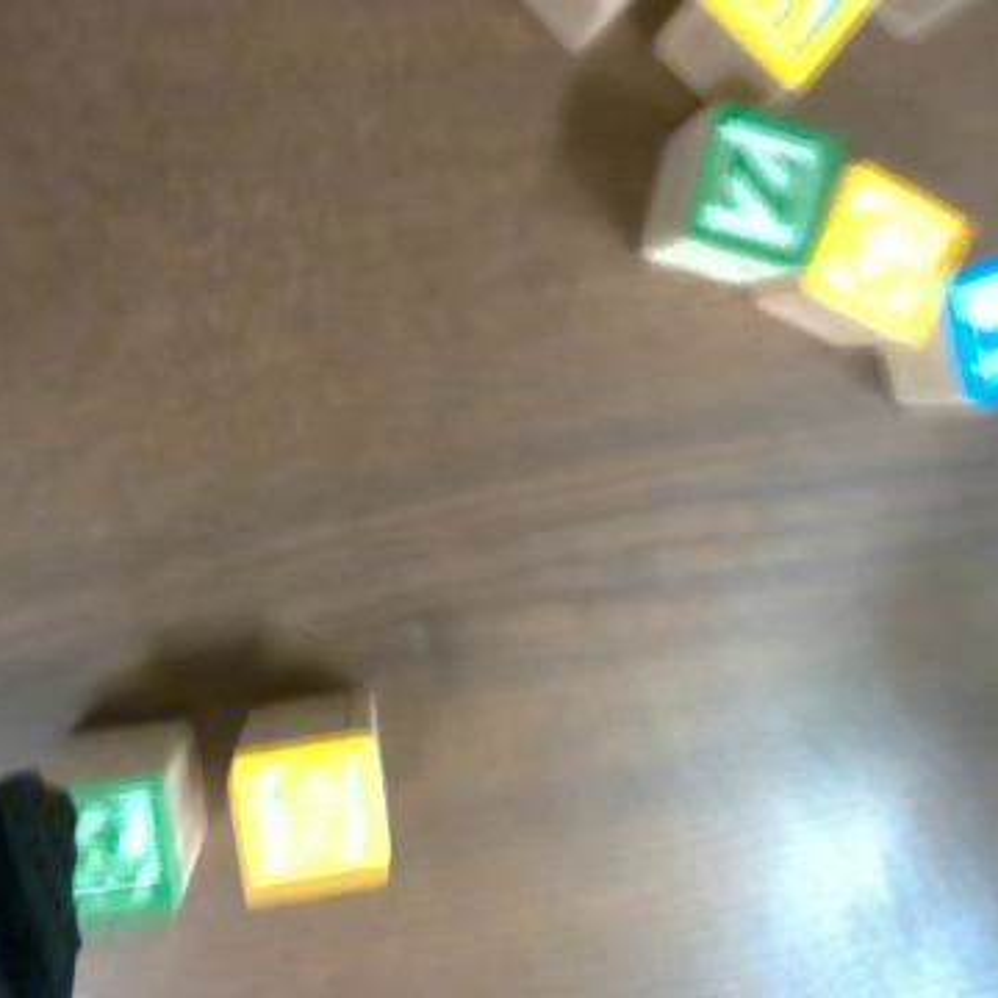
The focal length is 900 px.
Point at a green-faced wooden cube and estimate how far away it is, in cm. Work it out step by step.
Pixel: (126, 774)
Edges: (111, 729), (156, 921)
Span in the image = √((156 − 111)² + (921 − 729)²) = 197 px
Real span ≈ 4.5 cm
Depth = focal length × real span / span in the image = 900 × 4.5 / 197 = 20.6 cm
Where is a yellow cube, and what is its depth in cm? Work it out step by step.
Pixel: (896, 237)
Edges: (860, 323), (915, 187)
Span in the image = √((915 − 860)² + (323 − 187)²) = 147 px
Real span ≈ 3.2 cm
Depth = focal length × real span / span in the image = 900 × 3.2 / 147 = 19.6 cm
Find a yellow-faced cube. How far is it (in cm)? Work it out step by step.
Pixel: (306, 772)
Edges: (293, 704), (323, 893)
Span in the image = √((323 − 293)² + (893 − 704)²) = 191 px
Real span ≈ 4.2 cm
Depth = focal length × real span / span in the image = 900 × 4.2 / 191 = 19.8 cm
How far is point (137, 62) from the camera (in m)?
0.199
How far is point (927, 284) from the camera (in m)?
0.202
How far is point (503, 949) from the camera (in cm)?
23.6
